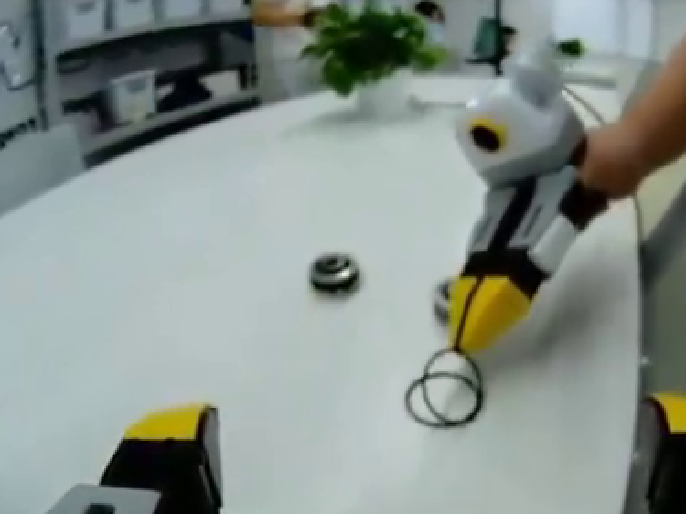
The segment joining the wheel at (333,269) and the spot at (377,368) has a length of 100 millimeters.
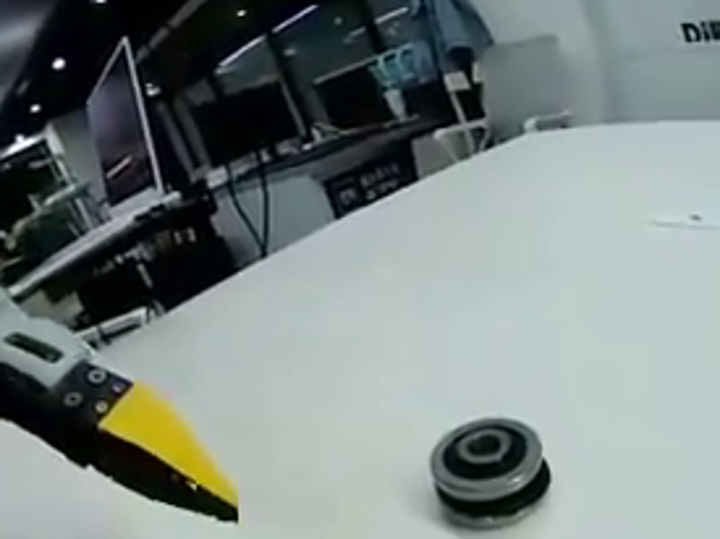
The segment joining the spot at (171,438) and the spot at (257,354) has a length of 252 millimeters.
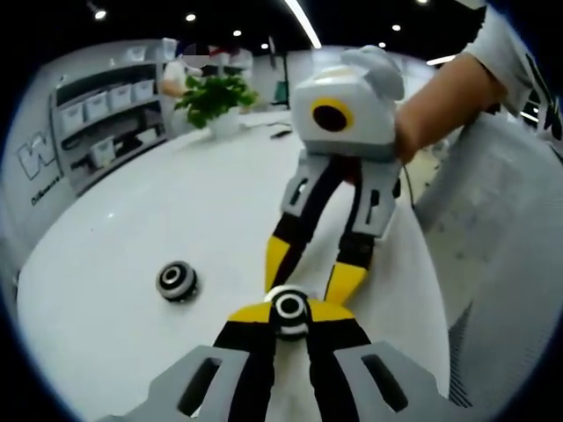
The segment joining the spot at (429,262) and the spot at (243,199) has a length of 265 millimeters.
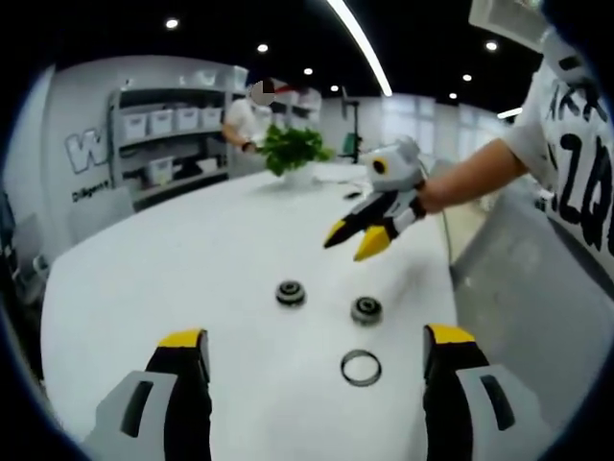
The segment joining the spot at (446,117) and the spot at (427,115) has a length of 526 millimeters.
